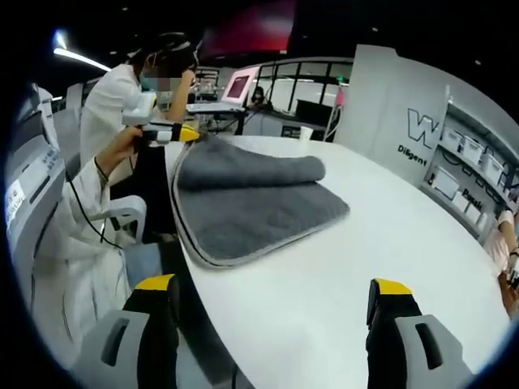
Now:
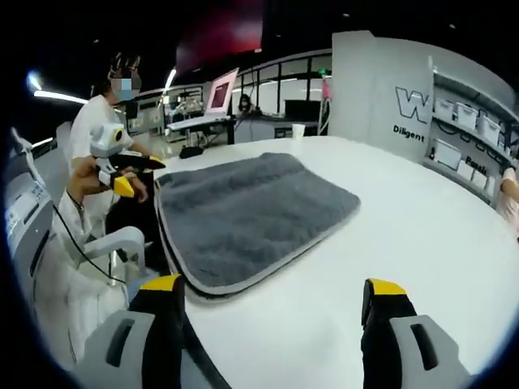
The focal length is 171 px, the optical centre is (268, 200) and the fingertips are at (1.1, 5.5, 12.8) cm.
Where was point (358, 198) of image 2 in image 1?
[347, 206]
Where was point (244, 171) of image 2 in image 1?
[251, 161]
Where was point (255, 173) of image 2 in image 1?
[261, 166]
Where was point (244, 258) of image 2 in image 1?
[245, 236]
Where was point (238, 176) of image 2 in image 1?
[247, 166]
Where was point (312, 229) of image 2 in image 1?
[304, 223]
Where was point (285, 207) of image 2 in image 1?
[283, 200]
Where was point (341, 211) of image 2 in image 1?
[331, 213]
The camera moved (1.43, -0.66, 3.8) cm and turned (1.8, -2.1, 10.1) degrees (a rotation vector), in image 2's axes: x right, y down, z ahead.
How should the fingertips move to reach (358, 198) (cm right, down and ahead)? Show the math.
In image 1: (347, 206)
Lens distortion: small
Without the rotation = (347, 206) rotated by (-1.8, 2.1, -10.1) degrees = (355, 197)
Parallax in x = 355 - 358 = -3 px, too small to triangulate
Depth ≈ 31.3 cm
Right of the camera ≈ 18.2 cm
Down from the camera ≈ -0.4 cm
Offset = (right, down, depth) - fingertips = (18.2, -0.4, 31.3) - (1.1, 5.5, 12.8) = (17.1, -5.9, 18.5) cm
Between the fingers? no
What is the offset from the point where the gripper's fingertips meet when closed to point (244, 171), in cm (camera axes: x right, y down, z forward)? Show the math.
In image 1: (251, 161)
Lens distortion: small
Without the rotation = (251, 161) rotated by (-1.8, 2.1, -10.1) degrees = (251, 170)
Parallax in x = 251 - 244 = 7 px, too small to triangulate
Depth ≈ 35.1 cm
Right of the camera ≈ -5.0 cm
Down from the camera ≈ -6.2 cm
Offset = (right, down, depth) - fingertips = (-5.0, -6.2, 35.1) - (1.1, 5.5, 12.8) = (-6.1, -11.7, 22.3) cm
Between the fingers? no
